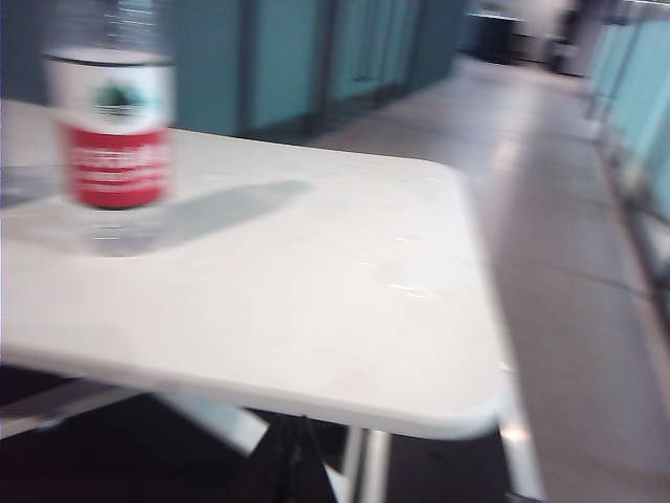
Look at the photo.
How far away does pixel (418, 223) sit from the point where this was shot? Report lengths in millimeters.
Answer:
446 mm
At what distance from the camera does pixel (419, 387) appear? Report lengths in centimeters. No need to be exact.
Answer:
25 cm
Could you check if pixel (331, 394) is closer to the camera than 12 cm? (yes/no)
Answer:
no
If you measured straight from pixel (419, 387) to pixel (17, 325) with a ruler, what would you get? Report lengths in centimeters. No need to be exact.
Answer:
22 cm
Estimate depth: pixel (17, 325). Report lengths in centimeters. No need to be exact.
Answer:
26 cm
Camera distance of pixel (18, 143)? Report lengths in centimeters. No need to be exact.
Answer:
52 cm
